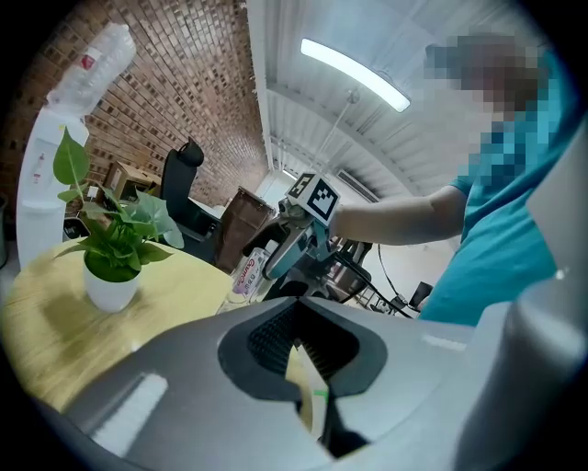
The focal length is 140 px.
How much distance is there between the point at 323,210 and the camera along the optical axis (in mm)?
217

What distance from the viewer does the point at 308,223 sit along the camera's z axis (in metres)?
0.211

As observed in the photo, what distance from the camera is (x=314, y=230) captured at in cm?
22.0

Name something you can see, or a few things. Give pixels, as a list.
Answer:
- bottle (246, 272)

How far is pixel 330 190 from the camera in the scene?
0.713 ft

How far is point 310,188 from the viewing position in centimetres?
20.1

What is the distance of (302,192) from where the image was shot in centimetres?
19.9

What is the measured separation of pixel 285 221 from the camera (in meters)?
0.237
